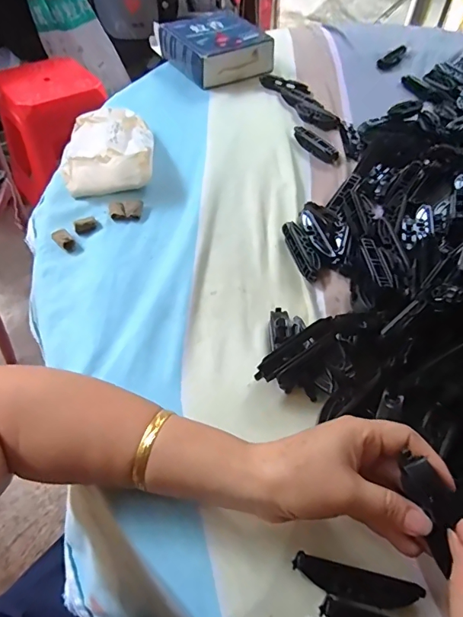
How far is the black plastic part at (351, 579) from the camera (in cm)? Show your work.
Edges: (292, 561), (422, 598)
Physical size ≈ 8.7 cm
Apparent size = √((422 − 292)² + (598 − 561)²) = 135 px
Focal length ≈ 430 px
Distance from the camera = focal length × physical size ÷ apparent size = 430 × 8.7 ÷ 135 = 27.7 cm
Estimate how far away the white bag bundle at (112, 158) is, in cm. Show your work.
Edges: (62, 155), (153, 154)
Physical size ≈ 11.1 cm
Apparent size = √((153 − 62)² + (155 − 154)²) = 91 px
Distance from the camera = focal length × physical size ÷ apparent size = 430 × 11.1 ÷ 91 = 52.5 cm
